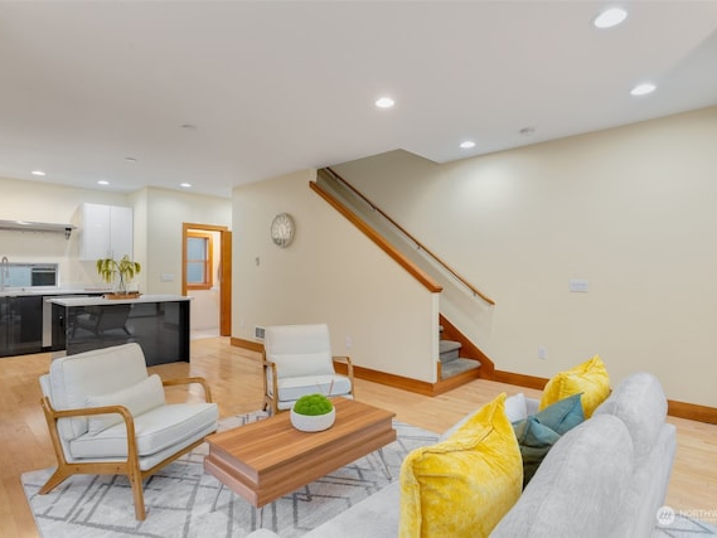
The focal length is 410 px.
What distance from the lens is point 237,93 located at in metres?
3.19

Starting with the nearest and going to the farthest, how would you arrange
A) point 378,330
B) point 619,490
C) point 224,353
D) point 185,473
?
point 619,490 < point 185,473 < point 378,330 < point 224,353

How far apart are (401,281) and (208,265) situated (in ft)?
19.5

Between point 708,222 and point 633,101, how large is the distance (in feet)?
3.98

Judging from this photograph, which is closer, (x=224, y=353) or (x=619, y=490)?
(x=619, y=490)

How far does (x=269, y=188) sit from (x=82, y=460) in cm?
456

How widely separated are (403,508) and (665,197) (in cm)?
397

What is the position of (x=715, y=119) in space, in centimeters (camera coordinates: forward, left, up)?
(351, -296, 125)

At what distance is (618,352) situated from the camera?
157 inches

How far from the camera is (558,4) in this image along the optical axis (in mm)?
2161

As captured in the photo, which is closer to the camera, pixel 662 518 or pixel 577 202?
pixel 662 518

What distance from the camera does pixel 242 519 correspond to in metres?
2.12

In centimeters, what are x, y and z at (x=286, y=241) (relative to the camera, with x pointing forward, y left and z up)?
(582, 103, 39)

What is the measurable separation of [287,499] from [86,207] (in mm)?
6458

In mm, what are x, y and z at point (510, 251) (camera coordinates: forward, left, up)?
(4702, -1716, 199)

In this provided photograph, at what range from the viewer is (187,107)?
345 centimetres

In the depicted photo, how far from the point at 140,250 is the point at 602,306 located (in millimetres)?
6855

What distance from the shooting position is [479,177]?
16.3 ft

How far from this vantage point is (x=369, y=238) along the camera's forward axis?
4928 millimetres

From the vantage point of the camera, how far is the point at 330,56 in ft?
8.62

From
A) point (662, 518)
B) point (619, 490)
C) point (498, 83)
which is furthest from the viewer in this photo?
point (498, 83)

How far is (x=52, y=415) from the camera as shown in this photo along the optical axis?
7.06 ft

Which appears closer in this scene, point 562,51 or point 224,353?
point 562,51
